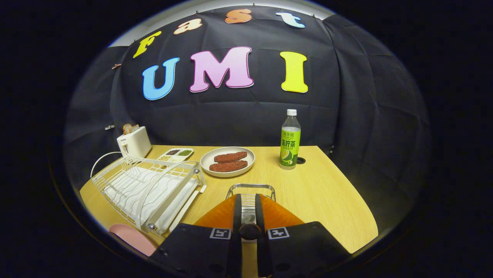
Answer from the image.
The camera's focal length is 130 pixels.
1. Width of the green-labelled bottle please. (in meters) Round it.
0.06m
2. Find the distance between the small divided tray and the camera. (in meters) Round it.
0.52m
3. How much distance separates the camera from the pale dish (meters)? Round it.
0.46m
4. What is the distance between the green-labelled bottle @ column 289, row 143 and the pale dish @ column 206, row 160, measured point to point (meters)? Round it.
0.31m
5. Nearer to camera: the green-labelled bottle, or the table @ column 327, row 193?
the table
